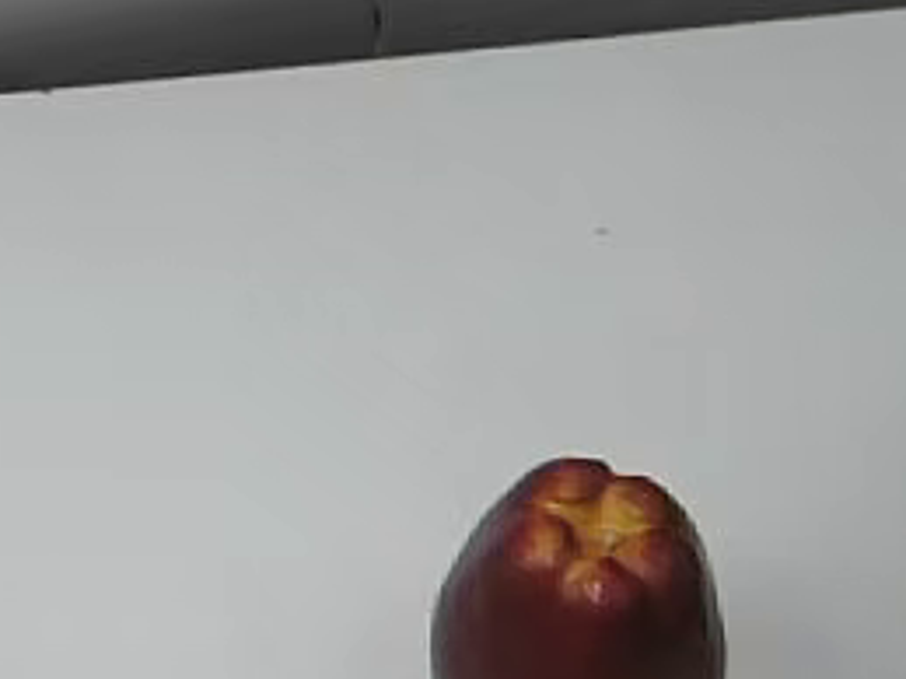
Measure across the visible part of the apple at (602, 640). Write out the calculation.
Physical size ~ 6.8 cm
Endpoints: (432, 640), (722, 640)
Size in the image = 722 - 432 = 290 px
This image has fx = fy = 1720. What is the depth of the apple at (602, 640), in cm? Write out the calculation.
Distance = focal length * physical size / size in the image = 1720 * 6.8 / 290 = 40.3 cm
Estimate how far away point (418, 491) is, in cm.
49.3
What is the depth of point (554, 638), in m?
0.389
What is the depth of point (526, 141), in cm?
57.0
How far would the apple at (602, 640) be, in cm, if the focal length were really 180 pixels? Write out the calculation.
Distance = focal length * physical size / size in the image = 180 * 6.8 / 290 = 4.2 cm
